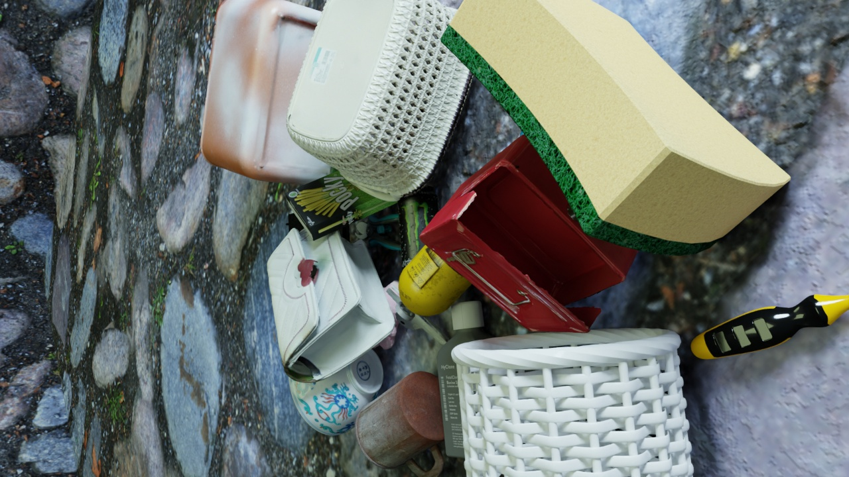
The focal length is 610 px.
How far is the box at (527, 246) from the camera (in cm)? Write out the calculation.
Opposite edges: (458, 187), (600, 312)
Physical span ≈ 17.6 cm
Span in pixels = √((600 - 458)² + (312 - 187)²) = 189 px
Depth = focal length × physical span / span in pixels = 610 × 17.6 / 189 = 56.8 cm
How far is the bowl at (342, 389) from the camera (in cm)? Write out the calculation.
Opposite edges: (294, 404), (383, 373)
Physical span ≈ 12.8 cm
Span in pixels = √((383 - 294)² + (404 - 373)²) = 94 px
Depth = focal length × physical span / span in pixels = 610 × 12.8 / 94 = 83.1 cm
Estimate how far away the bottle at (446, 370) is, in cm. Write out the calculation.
Opposite edges: (482, 302), (445, 449)
Physical span ≈ 17.4 cm
Span in pixels = √((482 - 445)² + (449 - 302)²) = 152 px
Depth = focal length × physical span / span in pixels = 610 × 17.4 / 152 = 69.8 cm
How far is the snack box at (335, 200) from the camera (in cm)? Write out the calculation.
Opposite edges: (312, 240), (395, 201)
Physical span ≈ 12.3 cm
Span in pixels = √((395 - 312)² + (240 - 201)²) = 92 px
Depth = focal length × physical span / span in pixels = 610 × 12.3 / 92 = 81.6 cm
